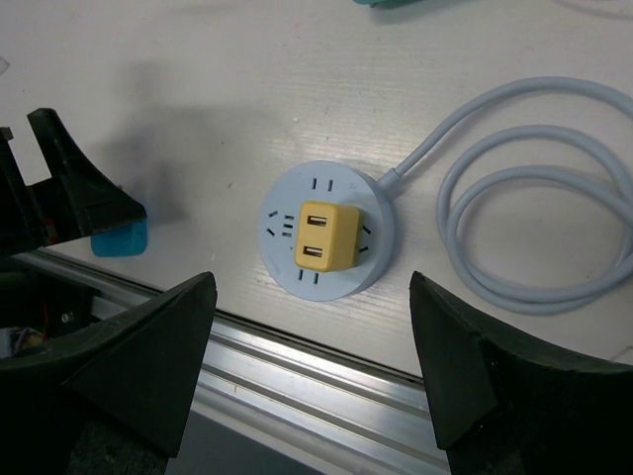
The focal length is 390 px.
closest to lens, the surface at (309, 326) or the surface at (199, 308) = The surface at (199, 308)
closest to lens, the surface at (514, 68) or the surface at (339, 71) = The surface at (514, 68)
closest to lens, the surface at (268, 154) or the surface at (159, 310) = The surface at (159, 310)
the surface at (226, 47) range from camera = 34.6 centimeters
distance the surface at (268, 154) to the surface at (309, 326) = 14.5 centimeters
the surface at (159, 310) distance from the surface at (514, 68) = 25.4 centimeters
